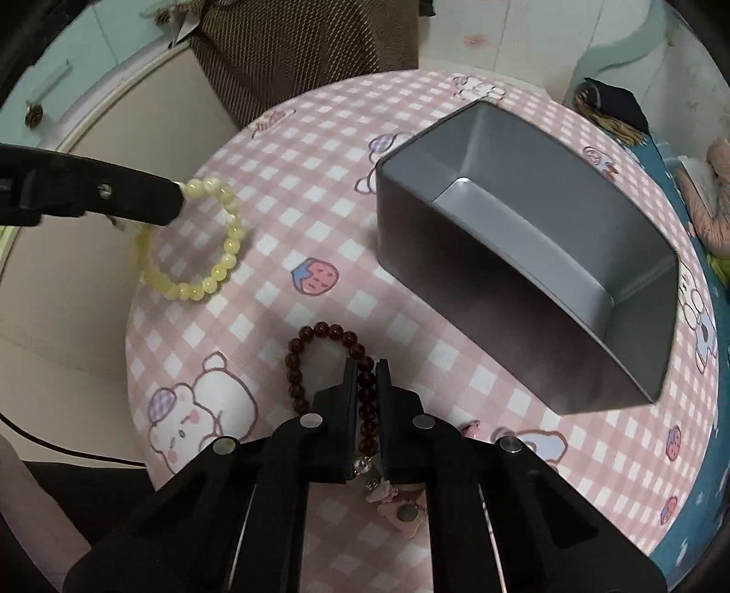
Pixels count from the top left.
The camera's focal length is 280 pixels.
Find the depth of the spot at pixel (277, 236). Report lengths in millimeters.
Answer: 165 millimeters
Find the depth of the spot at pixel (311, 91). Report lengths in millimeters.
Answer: 242 millimeters
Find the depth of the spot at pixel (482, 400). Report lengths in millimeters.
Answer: 123 millimeters
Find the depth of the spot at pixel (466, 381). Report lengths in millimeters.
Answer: 127 millimeters
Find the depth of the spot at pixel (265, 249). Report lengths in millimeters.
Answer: 162 millimeters
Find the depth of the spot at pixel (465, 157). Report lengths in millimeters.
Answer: 154 millimeters
